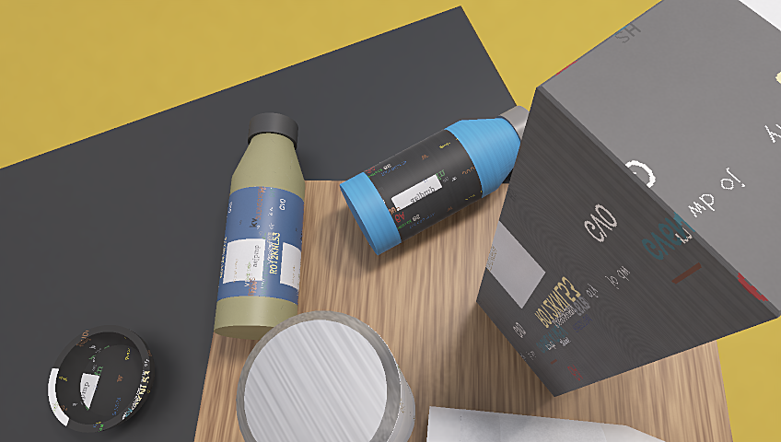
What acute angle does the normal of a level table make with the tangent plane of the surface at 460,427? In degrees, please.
54 deg
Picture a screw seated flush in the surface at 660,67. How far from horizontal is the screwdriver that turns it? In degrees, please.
90 deg
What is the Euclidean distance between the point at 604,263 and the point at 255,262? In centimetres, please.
19cm
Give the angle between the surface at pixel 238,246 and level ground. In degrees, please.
18 deg
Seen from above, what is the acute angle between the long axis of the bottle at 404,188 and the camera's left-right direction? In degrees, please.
29 deg
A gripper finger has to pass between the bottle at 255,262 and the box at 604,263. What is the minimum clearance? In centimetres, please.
10cm
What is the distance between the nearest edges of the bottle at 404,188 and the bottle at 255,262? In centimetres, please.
2cm
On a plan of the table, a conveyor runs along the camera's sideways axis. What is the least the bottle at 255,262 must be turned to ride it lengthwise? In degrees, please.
90 deg
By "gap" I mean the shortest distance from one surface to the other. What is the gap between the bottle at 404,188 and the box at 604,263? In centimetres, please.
4cm
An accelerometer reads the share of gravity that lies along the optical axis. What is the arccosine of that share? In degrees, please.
22 deg
